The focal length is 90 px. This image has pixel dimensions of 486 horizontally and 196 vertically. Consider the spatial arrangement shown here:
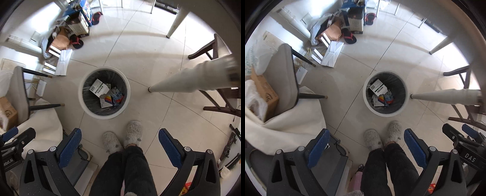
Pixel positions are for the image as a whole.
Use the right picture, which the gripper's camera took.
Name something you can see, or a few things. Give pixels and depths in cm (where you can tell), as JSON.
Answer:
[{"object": "barcode", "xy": [373, 87], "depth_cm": 54.5}, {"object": "round white trash bin", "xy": [406, 96], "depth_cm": 47.9}, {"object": "grey chair", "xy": [282, 78]}, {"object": "cardboard box", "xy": [264, 93]}]

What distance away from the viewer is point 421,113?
29.35 inches

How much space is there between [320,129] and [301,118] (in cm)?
17.8

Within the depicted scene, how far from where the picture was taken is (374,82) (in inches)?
21.50

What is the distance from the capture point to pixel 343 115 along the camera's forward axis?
29.36 inches

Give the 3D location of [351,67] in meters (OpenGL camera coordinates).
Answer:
(-0.130, 0.295, -0.736)

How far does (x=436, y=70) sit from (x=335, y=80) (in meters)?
1.031

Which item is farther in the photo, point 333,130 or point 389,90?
point 333,130

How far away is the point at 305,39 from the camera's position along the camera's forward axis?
1.872 ft

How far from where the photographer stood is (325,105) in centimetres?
74.4

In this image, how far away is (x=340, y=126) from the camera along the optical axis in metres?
0.748

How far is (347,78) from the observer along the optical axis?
2.422 ft

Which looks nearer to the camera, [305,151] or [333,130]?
[305,151]

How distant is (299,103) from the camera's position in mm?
407

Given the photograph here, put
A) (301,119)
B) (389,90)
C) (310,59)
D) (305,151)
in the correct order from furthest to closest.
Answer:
(310,59)
(389,90)
(301,119)
(305,151)

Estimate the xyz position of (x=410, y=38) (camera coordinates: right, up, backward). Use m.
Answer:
(0.472, 0.679, -0.725)

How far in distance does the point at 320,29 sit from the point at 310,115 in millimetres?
725

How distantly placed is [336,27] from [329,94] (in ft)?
2.056
